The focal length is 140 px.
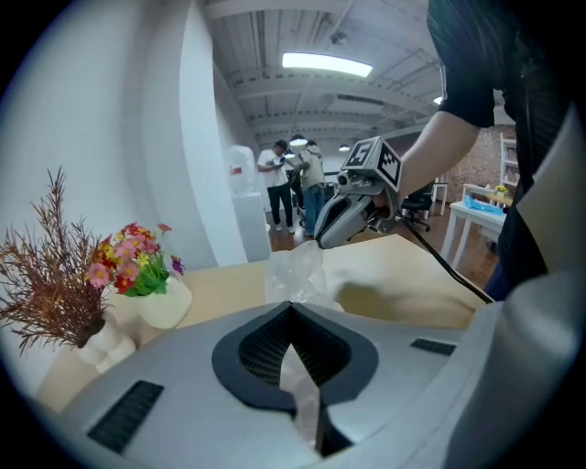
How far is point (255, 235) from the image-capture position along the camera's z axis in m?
1.414

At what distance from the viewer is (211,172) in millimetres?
779

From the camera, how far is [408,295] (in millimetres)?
183

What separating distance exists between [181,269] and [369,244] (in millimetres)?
458

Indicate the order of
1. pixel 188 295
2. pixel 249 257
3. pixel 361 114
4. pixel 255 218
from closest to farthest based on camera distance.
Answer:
pixel 188 295 → pixel 255 218 → pixel 249 257 → pixel 361 114

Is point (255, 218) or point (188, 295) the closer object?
point (188, 295)

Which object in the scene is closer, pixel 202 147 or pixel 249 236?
pixel 202 147

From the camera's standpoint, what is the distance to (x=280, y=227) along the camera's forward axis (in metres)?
2.746

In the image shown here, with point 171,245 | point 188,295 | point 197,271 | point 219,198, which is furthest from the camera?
point 219,198

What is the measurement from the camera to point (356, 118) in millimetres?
3596

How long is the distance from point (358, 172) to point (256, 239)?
1330mm

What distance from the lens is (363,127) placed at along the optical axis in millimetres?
3950

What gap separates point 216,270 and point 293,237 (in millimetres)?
2054

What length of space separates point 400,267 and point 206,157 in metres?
1.041

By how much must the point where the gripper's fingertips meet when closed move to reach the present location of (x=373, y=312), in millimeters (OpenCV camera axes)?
(123, 71, 66)

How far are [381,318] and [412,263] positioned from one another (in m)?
0.175

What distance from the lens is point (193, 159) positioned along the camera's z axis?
57.6 centimetres

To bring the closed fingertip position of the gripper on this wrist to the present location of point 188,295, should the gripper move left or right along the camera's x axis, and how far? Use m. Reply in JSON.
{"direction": "left", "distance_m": 0.213}

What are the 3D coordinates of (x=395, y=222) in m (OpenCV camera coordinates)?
(0.188, -0.018, 0.208)

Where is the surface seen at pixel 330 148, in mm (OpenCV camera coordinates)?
(1481, -2989, 4366)

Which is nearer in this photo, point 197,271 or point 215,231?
point 197,271

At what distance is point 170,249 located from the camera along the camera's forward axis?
63.5cm

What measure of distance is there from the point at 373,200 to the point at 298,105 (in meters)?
4.687

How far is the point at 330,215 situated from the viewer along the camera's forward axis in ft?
0.746

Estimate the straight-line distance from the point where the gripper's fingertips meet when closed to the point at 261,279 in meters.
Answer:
0.203

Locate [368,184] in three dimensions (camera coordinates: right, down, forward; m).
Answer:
(0.118, -0.071, 0.181)

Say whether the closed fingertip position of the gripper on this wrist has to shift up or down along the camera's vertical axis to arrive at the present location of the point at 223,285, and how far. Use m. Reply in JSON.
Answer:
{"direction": "down", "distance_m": 0.068}
